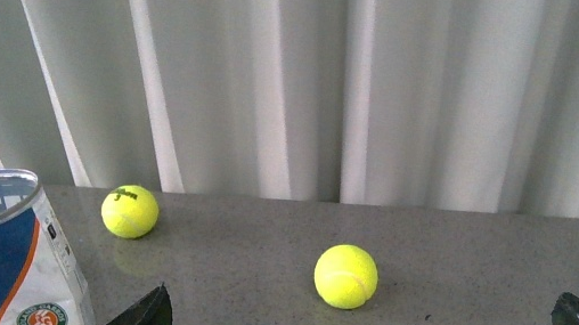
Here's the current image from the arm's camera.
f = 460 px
**Question:** What forward distance along the tool axis separates the fingertips from the can? No need to be exact. Answer in a sentence.
**Answer:** Moving straight along its axis, the tool tip reaches the level of the can after 12 centimeters.

**Question:** State the lateral offset of the can with respect to the gripper tips. No need to be exact. Answer in a sentence.
**Answer:** The arm's lateral step to align the jaws with the can is 18 centimeters to the left.

